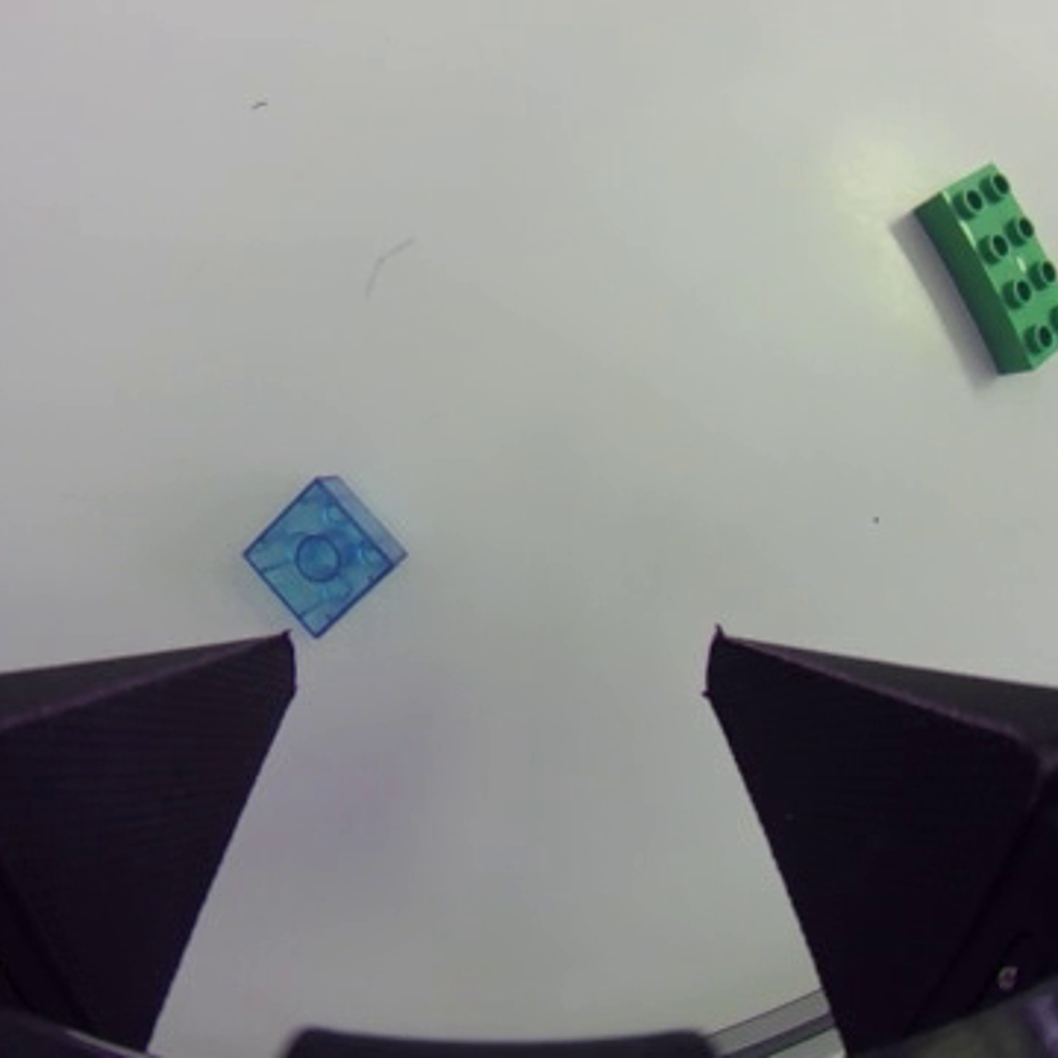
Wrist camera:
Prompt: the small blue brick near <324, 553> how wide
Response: 1.3 inches or so.

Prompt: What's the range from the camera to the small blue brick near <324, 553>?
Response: Estimated at 6.7 inches.

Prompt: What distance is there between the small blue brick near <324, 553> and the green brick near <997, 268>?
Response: ~8.6 inches

